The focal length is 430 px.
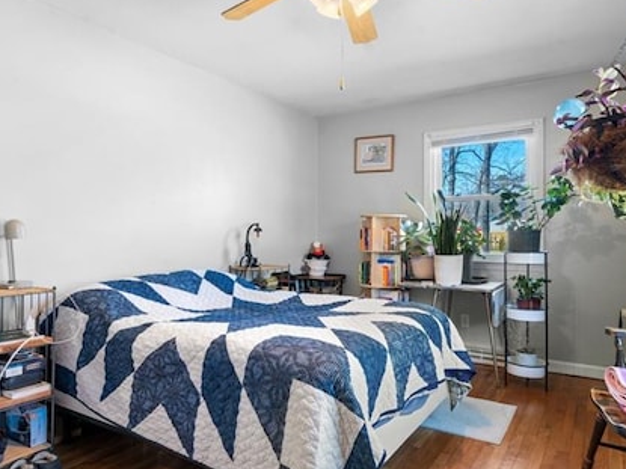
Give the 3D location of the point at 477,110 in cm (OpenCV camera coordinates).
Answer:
(148, -111, 382)

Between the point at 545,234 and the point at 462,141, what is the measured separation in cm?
111

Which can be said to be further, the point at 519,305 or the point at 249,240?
the point at 249,240

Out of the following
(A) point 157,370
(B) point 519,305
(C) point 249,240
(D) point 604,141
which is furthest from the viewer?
(C) point 249,240

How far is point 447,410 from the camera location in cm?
281

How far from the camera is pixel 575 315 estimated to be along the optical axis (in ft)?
11.1

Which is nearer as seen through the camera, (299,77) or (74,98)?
(74,98)

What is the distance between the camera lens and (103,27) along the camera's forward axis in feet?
9.32

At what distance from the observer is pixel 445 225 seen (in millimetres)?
3435

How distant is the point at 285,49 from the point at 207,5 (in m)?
0.67

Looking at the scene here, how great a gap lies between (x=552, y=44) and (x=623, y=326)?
204cm

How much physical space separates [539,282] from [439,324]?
1.27 m

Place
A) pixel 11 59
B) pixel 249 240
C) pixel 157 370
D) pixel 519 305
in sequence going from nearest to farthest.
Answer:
1. pixel 157 370
2. pixel 11 59
3. pixel 519 305
4. pixel 249 240

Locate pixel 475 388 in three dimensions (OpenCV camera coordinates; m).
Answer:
(1.24, 1.16, 3.20)

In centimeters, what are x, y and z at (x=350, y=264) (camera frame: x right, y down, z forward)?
(41, 32, 454)

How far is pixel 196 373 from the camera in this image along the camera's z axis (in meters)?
1.87

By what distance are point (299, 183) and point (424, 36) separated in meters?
2.10

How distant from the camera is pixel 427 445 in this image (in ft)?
7.75

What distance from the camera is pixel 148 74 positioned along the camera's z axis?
3.11 metres

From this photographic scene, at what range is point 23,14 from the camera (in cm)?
248

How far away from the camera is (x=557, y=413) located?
270cm

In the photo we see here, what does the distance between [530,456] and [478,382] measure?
1140 mm
